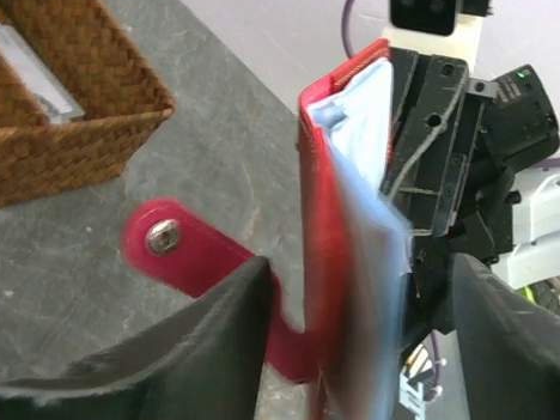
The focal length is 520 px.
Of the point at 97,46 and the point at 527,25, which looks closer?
the point at 97,46

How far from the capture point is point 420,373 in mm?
544

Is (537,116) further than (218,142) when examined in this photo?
No

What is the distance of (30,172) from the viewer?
1.034ft

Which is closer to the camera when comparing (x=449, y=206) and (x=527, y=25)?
(x=449, y=206)

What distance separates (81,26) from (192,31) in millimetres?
252

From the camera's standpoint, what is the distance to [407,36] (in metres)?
0.308

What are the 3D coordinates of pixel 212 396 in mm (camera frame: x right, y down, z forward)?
(-11, 33, 94)

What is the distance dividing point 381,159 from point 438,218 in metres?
0.083

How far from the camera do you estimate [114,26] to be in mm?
390

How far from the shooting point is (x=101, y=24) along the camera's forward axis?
396 mm

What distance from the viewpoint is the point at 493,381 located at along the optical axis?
9.4 centimetres

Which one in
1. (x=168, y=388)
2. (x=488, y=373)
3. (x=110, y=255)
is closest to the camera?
(x=168, y=388)

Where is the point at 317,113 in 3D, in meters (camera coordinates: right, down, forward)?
(0.012, -0.031, 0.165)

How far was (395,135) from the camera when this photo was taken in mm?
269

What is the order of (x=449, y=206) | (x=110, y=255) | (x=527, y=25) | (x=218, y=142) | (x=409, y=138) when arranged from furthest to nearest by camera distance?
1. (x=527, y=25)
2. (x=218, y=142)
3. (x=110, y=255)
4. (x=449, y=206)
5. (x=409, y=138)

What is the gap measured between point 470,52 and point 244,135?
32.8 cm

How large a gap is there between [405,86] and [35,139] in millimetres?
195

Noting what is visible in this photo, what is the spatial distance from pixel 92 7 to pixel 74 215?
152 mm

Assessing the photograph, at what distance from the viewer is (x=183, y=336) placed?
0.091 metres

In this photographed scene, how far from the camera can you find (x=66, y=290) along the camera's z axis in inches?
13.19

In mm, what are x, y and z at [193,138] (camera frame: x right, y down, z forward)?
(-81, -70, 519)

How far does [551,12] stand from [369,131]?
1.771 feet
